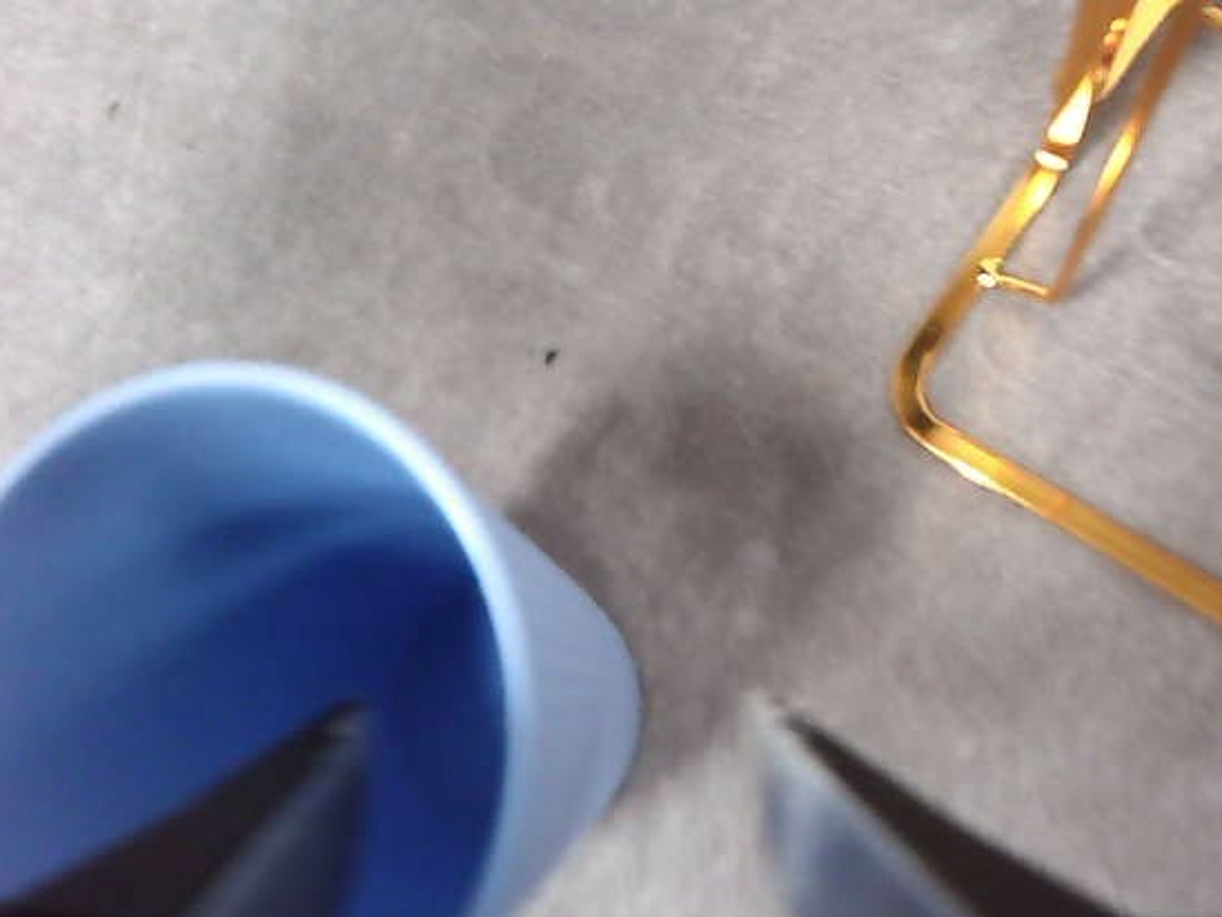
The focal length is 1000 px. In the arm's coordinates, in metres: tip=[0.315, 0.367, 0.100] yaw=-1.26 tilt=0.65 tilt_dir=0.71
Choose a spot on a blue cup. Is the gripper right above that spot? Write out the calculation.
Blue cup: pixel (228, 550)
Going straight down, the gripper lands at: (586, 772)
Gap right in the picture ≈ -0.060 m
Gap up in the picture ≈ 0.032 m
Picture right, in the arm's axes = (cos(yaw), sin(yaw)) = (cos(-1.26), sin(-1.26)) = (0.306, -0.952)
Picture up, in the arm's axes = (-sin(yaw), cos(yaw)) = (0.952, 0.306)
Move = gap right · picture right + gap up · picture up = -0.060 · (0.306, -0.952) + 0.032 · (0.952, 0.306) = (0.012, 0.067) m
Target = tip + move = (0.315, 0.367) + (0.012, 0.067) = (0.327, 0.434) m
Length of the move = √(0.012² + 0.067²) = 0.068 m
Lined up (within 0.02 m)? 0.068 ≥ 0.02, so no
